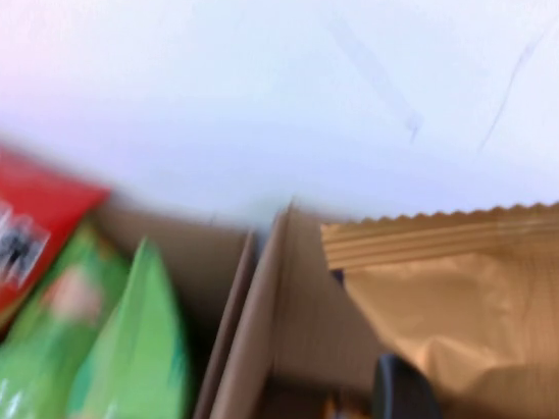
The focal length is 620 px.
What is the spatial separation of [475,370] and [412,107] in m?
0.23

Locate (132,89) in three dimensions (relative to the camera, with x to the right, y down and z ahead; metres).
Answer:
(-0.087, -0.071, 0.367)

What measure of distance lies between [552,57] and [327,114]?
11.2 cm

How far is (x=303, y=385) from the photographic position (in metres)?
0.45

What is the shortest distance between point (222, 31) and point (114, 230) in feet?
0.48

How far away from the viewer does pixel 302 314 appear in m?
0.41

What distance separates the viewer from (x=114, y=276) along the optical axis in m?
0.36

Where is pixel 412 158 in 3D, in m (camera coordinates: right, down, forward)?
(0.074, -0.028, 0.350)

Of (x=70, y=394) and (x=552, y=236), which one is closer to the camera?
(x=552, y=236)

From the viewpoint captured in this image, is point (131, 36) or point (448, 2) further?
point (131, 36)

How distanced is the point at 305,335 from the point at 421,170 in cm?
14.2

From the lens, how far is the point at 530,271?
11.7cm

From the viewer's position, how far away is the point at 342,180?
37.3cm

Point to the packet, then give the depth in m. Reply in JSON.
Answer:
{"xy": [467, 285], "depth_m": 0.122}

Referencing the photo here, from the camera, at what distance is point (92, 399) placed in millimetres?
267

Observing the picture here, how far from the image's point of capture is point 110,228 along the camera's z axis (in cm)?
39.2

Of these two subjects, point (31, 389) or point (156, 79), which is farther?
point (156, 79)

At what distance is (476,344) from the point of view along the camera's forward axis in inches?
4.80
